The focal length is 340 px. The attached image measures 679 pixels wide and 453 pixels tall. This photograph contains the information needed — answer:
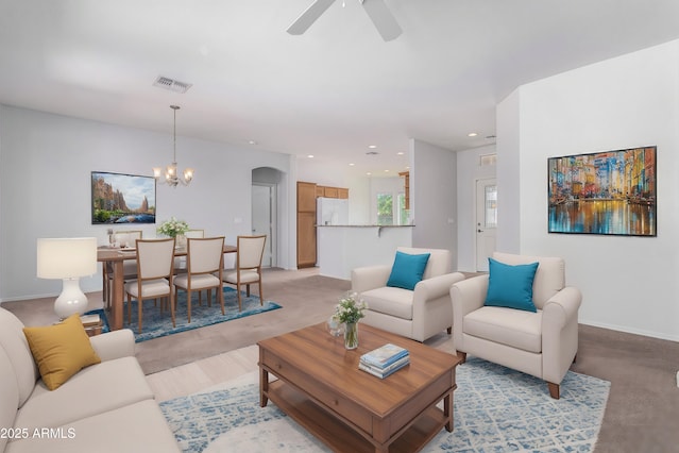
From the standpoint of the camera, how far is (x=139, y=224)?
5635 mm

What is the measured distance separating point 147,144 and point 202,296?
280cm

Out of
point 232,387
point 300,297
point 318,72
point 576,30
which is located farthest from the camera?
point 300,297

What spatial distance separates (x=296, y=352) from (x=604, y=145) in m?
3.66

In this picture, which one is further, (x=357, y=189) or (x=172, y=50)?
(x=357, y=189)

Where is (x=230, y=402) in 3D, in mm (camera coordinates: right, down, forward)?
(-701, 1126, 2149)

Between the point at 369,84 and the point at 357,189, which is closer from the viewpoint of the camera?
the point at 369,84

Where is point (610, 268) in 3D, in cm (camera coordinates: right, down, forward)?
(278, 43, 345)

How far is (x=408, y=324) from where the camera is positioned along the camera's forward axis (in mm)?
3033

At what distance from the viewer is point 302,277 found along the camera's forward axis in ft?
22.4

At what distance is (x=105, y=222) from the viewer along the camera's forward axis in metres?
5.29

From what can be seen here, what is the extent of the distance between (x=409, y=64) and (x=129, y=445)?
137 inches

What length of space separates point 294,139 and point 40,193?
3.92 meters

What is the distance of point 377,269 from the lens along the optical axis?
362 cm

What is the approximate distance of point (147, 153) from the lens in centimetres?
571

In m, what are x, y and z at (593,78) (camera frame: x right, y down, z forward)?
(2.60, -1.52, 3.45)

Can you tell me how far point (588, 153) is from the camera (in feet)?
11.6

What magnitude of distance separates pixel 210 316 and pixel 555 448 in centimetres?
348

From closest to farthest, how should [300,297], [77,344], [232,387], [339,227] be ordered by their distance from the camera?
[77,344] → [232,387] → [300,297] → [339,227]

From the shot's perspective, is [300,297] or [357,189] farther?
[357,189]

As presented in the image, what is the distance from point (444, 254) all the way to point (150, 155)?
511cm

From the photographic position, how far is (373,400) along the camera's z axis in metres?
1.48

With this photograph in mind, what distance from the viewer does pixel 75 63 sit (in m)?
3.28
